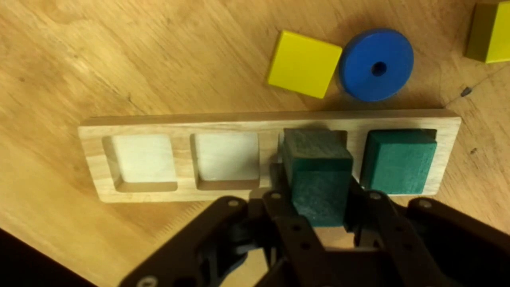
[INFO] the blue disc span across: 4 cm
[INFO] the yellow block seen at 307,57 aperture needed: 3 cm
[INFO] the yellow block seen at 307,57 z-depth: 15 cm
